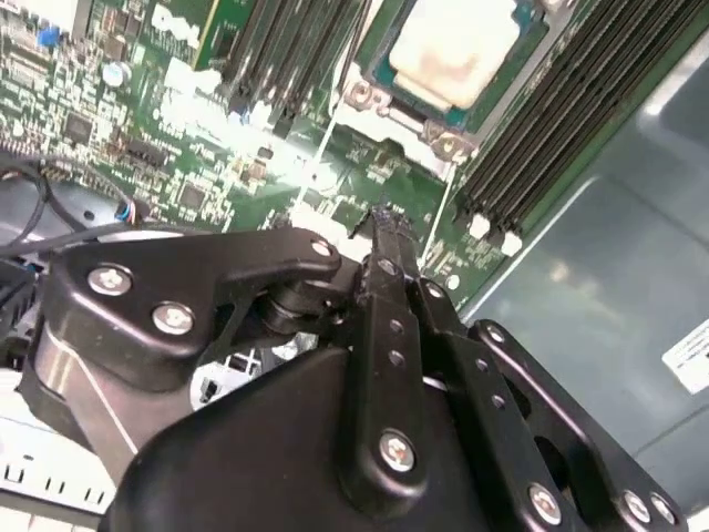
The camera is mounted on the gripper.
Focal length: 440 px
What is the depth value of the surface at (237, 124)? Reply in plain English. It's about 203 millimetres away.
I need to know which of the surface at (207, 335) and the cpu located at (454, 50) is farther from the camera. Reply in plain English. The cpu located at (454, 50) is more distant.
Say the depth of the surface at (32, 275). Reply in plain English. Approximately 191 millimetres.
